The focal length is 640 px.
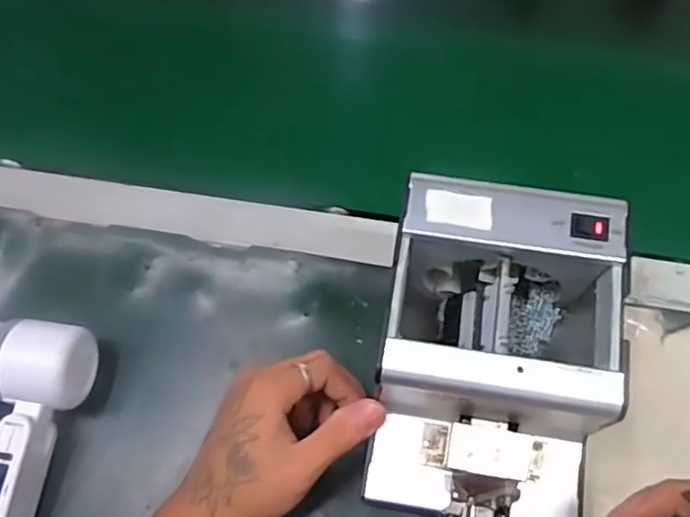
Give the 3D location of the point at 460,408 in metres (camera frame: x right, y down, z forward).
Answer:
(0.069, 0.089, 0.374)

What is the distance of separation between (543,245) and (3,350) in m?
0.346

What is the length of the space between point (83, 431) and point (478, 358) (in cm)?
29.8

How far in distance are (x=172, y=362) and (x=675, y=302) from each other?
1.260 ft

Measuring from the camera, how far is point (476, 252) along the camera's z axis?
37.9 centimetres

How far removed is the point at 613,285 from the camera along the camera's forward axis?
339mm

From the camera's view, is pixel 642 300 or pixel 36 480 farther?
pixel 642 300

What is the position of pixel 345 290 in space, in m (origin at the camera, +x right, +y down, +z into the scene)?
(0.001, 0.025, 0.491)

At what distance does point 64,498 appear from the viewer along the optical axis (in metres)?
0.440

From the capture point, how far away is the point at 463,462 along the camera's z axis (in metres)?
0.348

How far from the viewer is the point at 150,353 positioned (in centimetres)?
48.0

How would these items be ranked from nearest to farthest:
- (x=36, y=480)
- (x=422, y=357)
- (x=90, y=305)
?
(x=422, y=357) → (x=36, y=480) → (x=90, y=305)

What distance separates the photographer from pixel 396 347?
1.071ft

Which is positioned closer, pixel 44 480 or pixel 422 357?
pixel 422 357

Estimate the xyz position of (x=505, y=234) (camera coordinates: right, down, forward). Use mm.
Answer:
(88, -13, 349)

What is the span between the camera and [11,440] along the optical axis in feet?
1.346

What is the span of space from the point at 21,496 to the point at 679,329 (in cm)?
46.8

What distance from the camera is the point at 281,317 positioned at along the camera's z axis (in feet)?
1.587

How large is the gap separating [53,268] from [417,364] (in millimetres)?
303

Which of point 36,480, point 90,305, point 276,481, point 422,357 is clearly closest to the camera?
point 422,357

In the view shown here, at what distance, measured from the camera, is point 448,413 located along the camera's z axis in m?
0.374

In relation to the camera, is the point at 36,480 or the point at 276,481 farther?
the point at 36,480

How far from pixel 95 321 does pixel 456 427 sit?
28.1 centimetres
